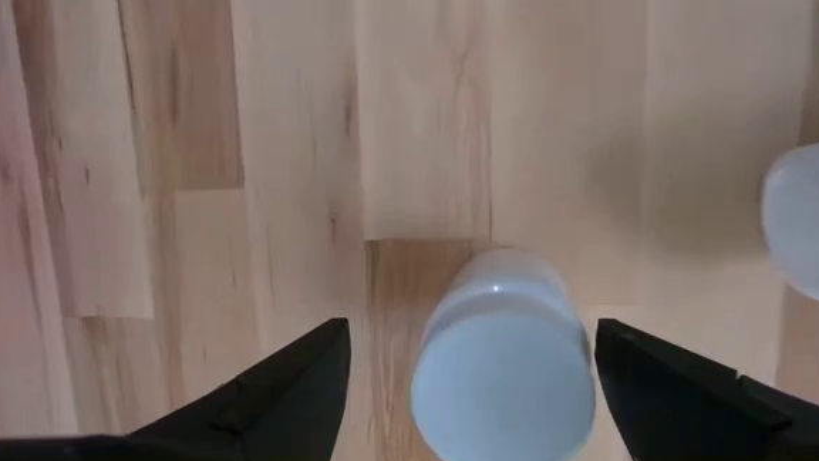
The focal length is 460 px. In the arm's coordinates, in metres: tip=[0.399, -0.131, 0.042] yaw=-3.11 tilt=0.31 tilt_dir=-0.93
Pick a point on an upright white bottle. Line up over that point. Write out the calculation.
Upright white bottle: at (502, 372)
Where the gripper would land: (480, 335)
Error right in the image: about 0.006 m
Error up in the image: about -0.001 m
Image right, in the arm's axes = (cos(yaw), sin(yaw)) = (cos(-3.11), sin(-3.11)) = (-1.000, -0.032)
Image up, in the arm's axes = (-sin(yaw), cos(yaw)) = (0.032, -1.000)
Move = error right * image right + error up * image up = 0.006 * (-1.000, -0.032) + (-0.001) * (0.032, -1.000) = (-0.006, 0.001) m
Goal = tip + move = (0.399, -0.131) + (-0.006, 0.001) = (0.393, -0.130) m
Length of the move = sqrt((-0.006)^2 + 0.001^2) = 0.006 m
Already lined up (within 0.02 m)? 0.006 < 0.02, so yes
